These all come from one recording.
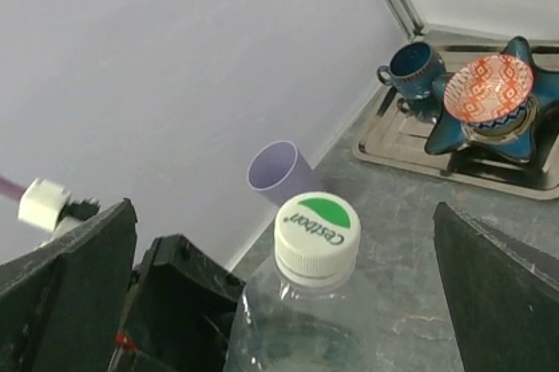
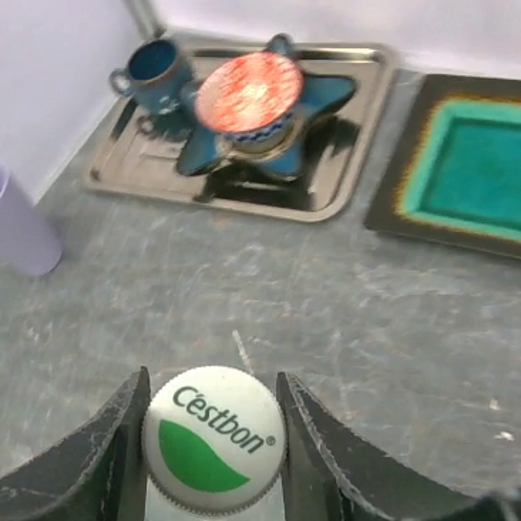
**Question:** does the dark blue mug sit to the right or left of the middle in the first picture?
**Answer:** right

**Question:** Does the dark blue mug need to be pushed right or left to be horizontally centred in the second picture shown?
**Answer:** right

